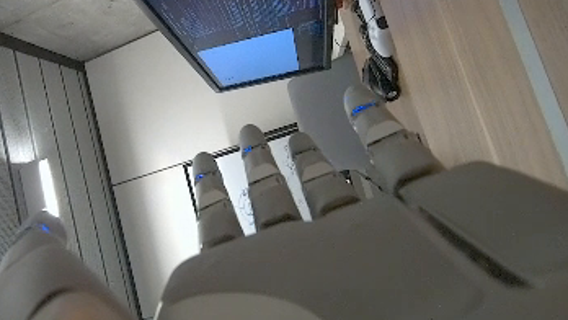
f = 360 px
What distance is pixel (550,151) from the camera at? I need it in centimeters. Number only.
29.8
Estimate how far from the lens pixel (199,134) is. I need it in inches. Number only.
92.2
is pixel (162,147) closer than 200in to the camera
yep
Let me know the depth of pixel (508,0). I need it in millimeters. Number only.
281
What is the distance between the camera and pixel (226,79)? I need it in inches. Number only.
43.6
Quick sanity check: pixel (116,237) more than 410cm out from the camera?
nope
